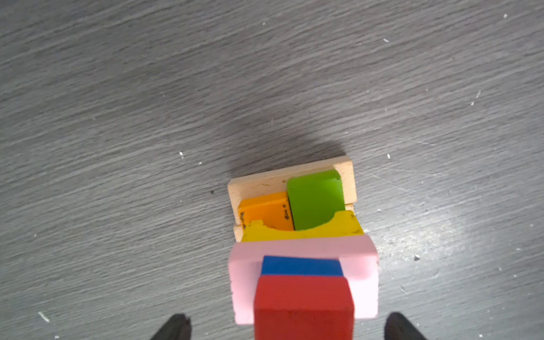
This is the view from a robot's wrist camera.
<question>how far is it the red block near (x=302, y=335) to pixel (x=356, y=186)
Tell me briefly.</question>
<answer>Somewhere around 10.8 cm.</answer>
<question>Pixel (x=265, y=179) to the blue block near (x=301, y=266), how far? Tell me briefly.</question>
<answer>Best guess: 6.7 cm.</answer>
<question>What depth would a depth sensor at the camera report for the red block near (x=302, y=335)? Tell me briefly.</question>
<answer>8.1 cm, roughly.</answer>
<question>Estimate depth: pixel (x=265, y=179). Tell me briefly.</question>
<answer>About 16.1 cm.</answer>
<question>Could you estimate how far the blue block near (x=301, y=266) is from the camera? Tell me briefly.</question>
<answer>About 10.1 cm.</answer>
